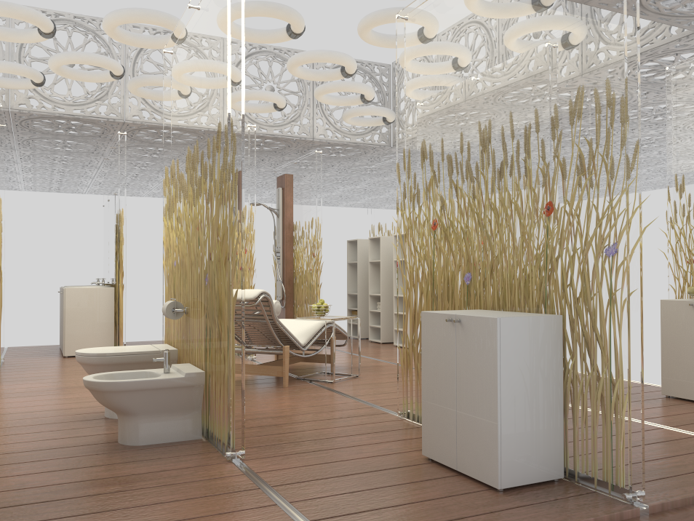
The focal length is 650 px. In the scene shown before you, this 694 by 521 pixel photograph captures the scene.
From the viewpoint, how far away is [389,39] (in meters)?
5.85

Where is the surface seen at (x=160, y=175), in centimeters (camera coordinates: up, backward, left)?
(156, -1176, 340)

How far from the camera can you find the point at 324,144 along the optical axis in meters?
9.15

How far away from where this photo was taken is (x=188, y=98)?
4.00 m

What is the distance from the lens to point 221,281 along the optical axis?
3.26 m

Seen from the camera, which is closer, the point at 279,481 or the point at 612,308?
the point at 612,308

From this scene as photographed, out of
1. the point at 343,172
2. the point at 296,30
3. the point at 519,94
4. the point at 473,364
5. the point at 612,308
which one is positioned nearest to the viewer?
the point at 612,308

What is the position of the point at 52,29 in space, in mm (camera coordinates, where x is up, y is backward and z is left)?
(1970, -5521, 2516)

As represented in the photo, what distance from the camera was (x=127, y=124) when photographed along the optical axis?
313 inches

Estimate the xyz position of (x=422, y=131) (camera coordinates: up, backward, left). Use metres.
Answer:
(0.78, -3.90, -0.45)

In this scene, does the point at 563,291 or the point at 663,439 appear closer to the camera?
the point at 563,291

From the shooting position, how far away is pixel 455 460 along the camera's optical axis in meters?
2.94

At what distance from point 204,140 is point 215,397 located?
4.65 ft

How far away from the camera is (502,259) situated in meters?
3.22

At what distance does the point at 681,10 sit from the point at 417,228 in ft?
8.57

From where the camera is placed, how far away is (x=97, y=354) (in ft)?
13.2

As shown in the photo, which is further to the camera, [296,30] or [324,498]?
[296,30]

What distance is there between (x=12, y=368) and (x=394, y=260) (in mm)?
4600

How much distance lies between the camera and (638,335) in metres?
2.57

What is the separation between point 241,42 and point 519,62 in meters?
1.36

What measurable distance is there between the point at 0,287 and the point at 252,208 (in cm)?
263

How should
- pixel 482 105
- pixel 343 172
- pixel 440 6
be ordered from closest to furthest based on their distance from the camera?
pixel 482 105
pixel 440 6
pixel 343 172

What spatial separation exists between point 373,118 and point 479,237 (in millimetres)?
5796
